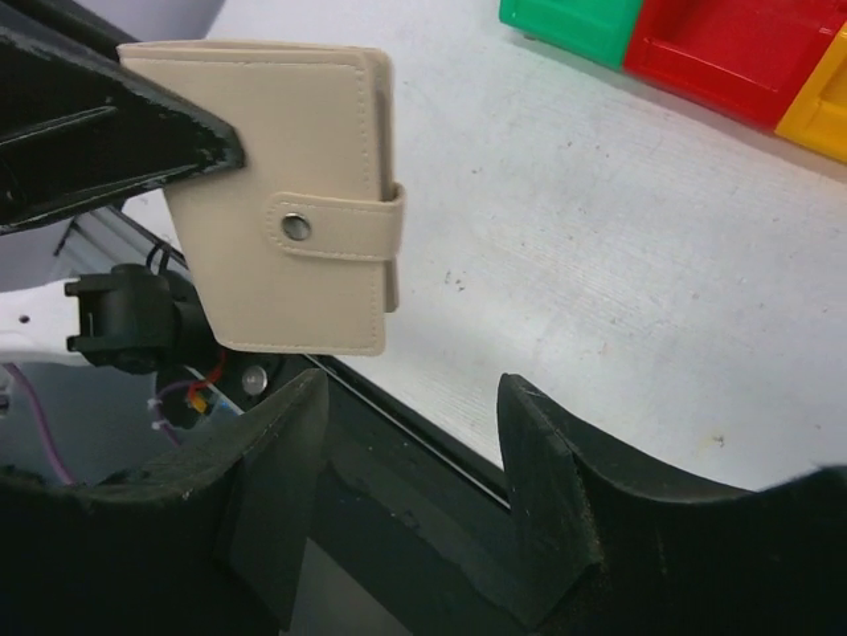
To push the metal snap at [295, 225] off the nearer of the photo's left and right edges, which side of it do I poke, right or left?
Answer: right
Which side of centre would the metal snap at [295, 225] appear on in a copy of this photo wrongly mirrored left-to-right once, left or right?
Answer: right
